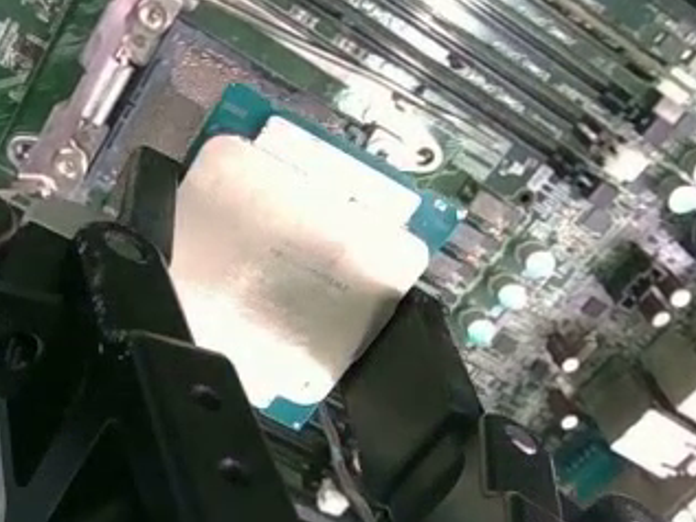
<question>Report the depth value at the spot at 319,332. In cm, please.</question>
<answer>It's roughly 15.1 cm from the lens.</answer>
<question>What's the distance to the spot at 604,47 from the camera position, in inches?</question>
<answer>Close to 9.4 in.</answer>
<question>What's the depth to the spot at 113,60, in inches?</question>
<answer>8.6 in from the camera.</answer>
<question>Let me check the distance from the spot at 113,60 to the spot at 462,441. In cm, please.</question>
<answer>Around 14.3 cm.</answer>
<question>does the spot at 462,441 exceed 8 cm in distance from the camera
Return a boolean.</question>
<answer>True</answer>
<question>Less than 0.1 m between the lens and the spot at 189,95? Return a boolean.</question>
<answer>False</answer>
